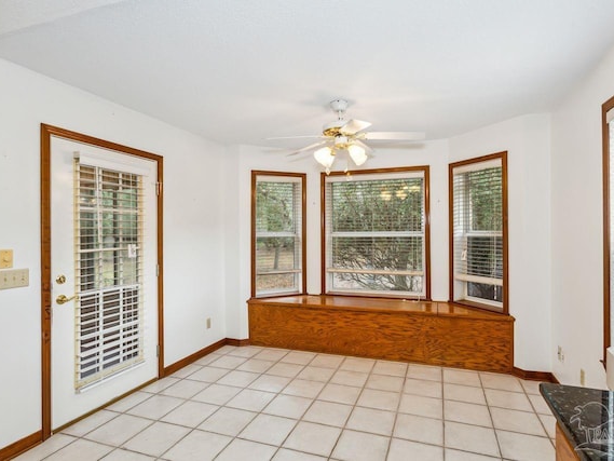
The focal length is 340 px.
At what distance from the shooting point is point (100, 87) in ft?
8.26

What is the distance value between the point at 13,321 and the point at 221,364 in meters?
1.84

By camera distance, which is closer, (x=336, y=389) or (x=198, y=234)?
(x=336, y=389)

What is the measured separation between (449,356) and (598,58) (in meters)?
2.68

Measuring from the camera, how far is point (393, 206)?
13.2ft

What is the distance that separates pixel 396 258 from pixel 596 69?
2.51 meters

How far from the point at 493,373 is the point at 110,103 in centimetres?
413

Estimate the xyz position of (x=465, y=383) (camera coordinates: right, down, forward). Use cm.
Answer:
(142, 137, 294)

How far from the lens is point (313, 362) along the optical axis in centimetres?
354

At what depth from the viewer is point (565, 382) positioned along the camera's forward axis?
260 cm

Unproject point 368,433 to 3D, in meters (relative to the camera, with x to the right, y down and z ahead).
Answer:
(0.42, 1.37, 2.26)

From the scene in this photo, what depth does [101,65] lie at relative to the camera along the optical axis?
2.17 m

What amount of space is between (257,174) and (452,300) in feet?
8.79

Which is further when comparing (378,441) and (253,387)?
(253,387)

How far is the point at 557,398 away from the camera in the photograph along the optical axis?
107cm

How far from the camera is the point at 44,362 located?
2.32m

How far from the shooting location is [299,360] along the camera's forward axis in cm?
361

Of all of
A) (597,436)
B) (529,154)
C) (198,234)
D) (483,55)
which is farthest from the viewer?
(198,234)

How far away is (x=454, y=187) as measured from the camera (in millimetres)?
3653

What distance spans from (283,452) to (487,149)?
10.3 feet

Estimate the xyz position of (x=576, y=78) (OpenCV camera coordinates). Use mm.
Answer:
(1831, -1031, 2206)

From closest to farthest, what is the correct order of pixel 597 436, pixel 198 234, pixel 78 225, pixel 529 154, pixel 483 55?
pixel 597 436, pixel 483 55, pixel 78 225, pixel 529 154, pixel 198 234

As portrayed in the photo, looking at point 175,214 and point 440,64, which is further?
point 175,214
